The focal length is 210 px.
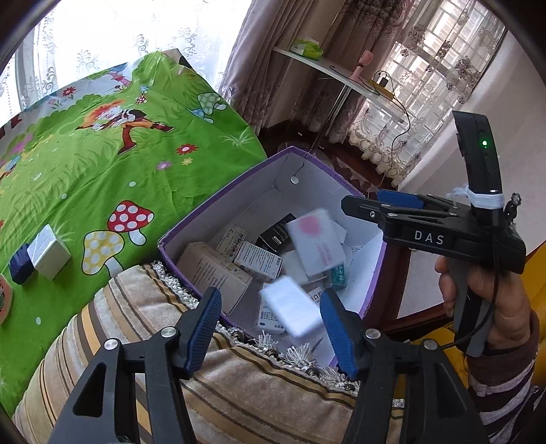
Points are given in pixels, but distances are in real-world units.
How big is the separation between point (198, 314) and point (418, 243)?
0.448ft

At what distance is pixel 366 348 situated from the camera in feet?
0.223

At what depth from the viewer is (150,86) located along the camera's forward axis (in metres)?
0.343

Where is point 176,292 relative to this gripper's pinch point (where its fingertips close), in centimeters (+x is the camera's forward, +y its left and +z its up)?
(4.7, 8.6, -1.7)

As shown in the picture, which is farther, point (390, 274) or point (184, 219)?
point (390, 274)

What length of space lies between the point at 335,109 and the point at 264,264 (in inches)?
44.45

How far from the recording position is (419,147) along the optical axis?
44.99 inches

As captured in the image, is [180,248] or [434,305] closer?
[180,248]

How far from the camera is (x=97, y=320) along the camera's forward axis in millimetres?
114

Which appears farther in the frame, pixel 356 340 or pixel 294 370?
pixel 294 370

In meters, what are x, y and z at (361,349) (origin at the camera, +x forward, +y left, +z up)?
(0.068, -0.036, -0.044)

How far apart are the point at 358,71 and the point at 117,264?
3.670 ft

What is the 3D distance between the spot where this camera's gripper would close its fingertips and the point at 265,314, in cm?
16.3

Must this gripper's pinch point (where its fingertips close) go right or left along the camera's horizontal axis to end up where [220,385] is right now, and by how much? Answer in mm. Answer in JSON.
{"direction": "left", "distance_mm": 29}

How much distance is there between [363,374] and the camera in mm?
58

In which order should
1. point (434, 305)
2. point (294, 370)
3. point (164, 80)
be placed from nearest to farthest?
1. point (294, 370)
2. point (164, 80)
3. point (434, 305)

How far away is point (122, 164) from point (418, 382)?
382 mm

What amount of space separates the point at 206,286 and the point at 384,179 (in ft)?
5.503

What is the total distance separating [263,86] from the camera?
886mm

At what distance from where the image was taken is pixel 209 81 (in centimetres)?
85.0

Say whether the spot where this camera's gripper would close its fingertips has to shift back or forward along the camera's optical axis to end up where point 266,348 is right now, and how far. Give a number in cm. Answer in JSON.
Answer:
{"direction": "forward", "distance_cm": 2.3}

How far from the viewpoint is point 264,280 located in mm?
314

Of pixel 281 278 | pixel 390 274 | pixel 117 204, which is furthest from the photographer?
pixel 390 274

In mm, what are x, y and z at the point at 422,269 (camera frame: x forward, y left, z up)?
(955, -870, -188)

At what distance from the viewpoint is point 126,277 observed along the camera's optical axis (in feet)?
0.546

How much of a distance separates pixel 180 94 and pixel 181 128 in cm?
10.3

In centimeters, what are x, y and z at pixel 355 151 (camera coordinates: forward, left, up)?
(152.1, -69.9, 69.0)
